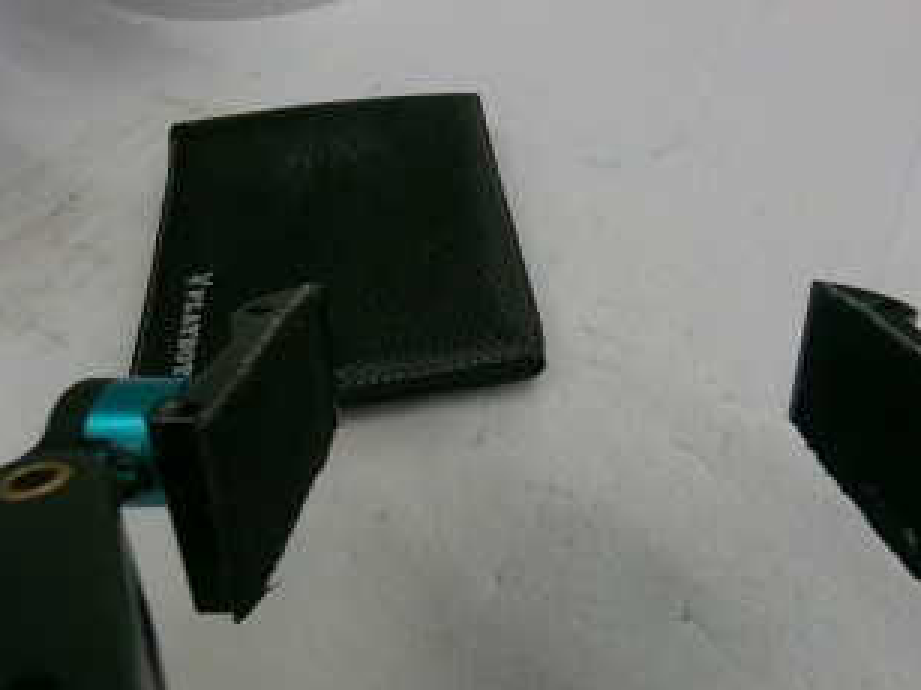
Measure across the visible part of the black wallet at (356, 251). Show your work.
Real span ~ 9.2 cm
Endpoints: (152, 275), (513, 234)
Span in pixels = sqrt((513 - 152)**2 + (275 - 234)**2) = 363 px
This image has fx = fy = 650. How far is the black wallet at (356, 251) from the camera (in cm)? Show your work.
Distance from the camera = focal length * real span / span in pixels = 650 * 9.2 / 363 = 16.5 cm
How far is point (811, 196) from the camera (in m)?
0.20
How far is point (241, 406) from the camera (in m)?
0.08
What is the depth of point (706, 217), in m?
0.20
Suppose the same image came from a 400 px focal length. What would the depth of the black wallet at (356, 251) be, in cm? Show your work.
Distance from the camera = focal length * real span / span in pixels = 400 * 9.2 / 363 = 10.1 cm
